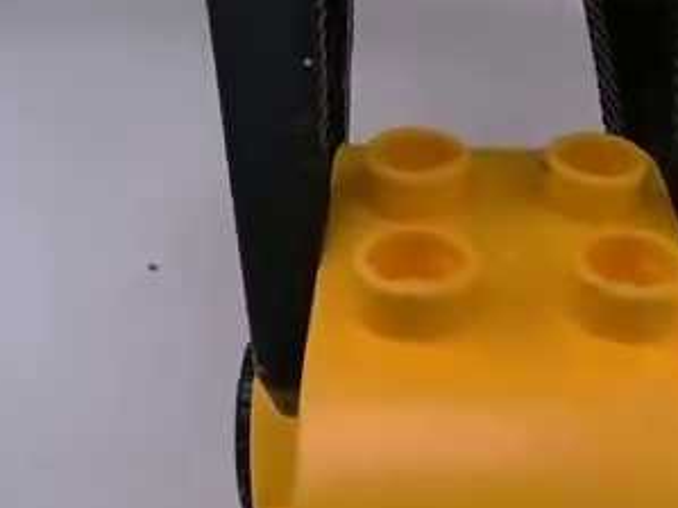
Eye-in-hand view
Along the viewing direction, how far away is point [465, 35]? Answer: I'd estimate 10.0 inches.
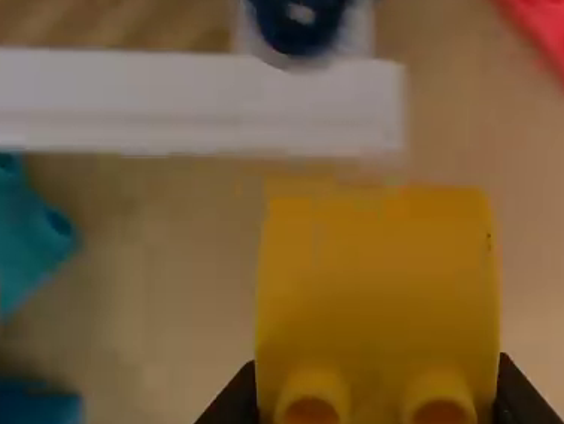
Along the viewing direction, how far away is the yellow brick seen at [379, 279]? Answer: I'd estimate 2.9 inches.
